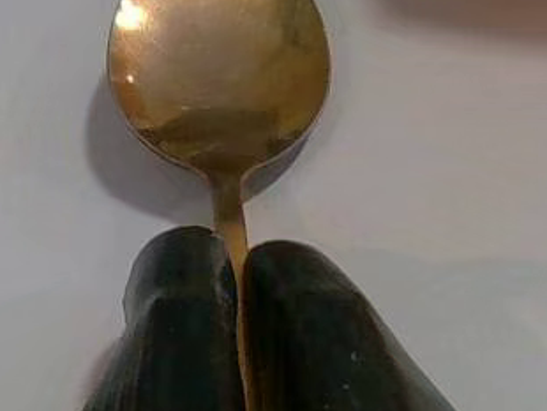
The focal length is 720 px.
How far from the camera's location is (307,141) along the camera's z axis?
12.9cm

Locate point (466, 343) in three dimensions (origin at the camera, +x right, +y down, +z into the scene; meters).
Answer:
(0.028, 0.020, 0.107)

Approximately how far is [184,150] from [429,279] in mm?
43

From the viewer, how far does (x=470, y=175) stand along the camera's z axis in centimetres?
12.1

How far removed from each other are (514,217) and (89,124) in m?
0.075

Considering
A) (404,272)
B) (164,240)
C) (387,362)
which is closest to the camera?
(387,362)

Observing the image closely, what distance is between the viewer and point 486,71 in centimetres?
13.0

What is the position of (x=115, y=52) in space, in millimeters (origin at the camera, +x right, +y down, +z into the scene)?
(-26, -25, 117)

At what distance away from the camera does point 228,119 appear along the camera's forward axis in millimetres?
116

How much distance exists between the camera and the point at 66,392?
4.22 inches

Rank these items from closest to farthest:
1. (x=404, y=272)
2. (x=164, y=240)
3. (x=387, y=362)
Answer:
(x=387, y=362) → (x=164, y=240) → (x=404, y=272)

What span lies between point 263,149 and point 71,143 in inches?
1.56

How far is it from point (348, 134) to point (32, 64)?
2.54 inches

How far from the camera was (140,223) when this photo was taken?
4.83 inches

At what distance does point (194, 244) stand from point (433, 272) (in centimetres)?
4.1

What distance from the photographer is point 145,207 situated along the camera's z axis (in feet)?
0.407

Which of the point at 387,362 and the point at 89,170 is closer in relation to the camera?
the point at 387,362

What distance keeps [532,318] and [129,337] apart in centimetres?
6.2

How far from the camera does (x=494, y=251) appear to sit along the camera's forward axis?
0.374ft

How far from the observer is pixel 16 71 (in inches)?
5.52

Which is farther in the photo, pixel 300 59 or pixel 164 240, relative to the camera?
pixel 300 59

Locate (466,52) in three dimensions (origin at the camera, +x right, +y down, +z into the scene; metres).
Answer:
(0.034, -0.027, 0.132)
